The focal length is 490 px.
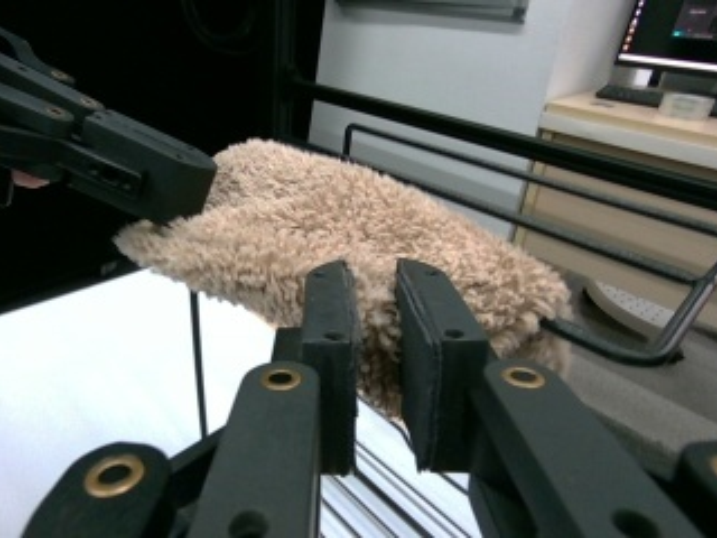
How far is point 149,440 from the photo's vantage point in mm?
389

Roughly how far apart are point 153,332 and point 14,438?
0.532 ft

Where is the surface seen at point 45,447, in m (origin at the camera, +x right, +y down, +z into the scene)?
(-0.249, 0.142, 0.371)

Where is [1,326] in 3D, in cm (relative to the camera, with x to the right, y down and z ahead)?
(-37.8, 6.1, 48.9)

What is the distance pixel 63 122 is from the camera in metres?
0.134

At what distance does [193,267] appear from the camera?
144 mm

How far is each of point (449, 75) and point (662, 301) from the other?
0.812m

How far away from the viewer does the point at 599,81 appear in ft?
4.824

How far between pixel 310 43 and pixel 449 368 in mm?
1628

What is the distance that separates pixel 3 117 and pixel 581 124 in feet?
4.186

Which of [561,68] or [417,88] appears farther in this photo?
[417,88]

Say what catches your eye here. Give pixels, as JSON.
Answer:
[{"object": "cloth", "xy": [348, 229]}]

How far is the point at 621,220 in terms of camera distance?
125.8cm

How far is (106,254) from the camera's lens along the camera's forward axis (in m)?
1.627

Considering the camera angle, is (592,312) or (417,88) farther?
(592,312)

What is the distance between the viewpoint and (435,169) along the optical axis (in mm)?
1529

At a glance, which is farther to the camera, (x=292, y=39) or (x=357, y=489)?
(x=292, y=39)

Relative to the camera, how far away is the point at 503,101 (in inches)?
51.68
